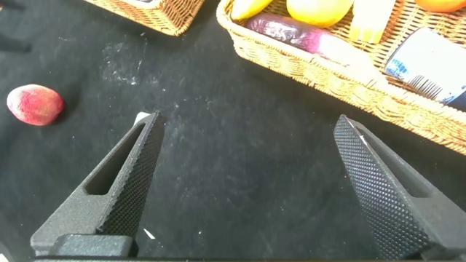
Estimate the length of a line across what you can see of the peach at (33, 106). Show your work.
Actual span ≈ 6.9 cm
Edges: (28, 124), (41, 85)
Apparent span = sqrt((41 - 28)^2 + (124 - 85)^2) = 41 px
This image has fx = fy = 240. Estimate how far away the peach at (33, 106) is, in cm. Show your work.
Depth = focal length * actual span / apparent span = 240 * 6.9 / 41 = 40.4 cm
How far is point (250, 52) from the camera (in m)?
0.299
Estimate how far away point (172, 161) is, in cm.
32.8
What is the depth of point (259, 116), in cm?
30.0
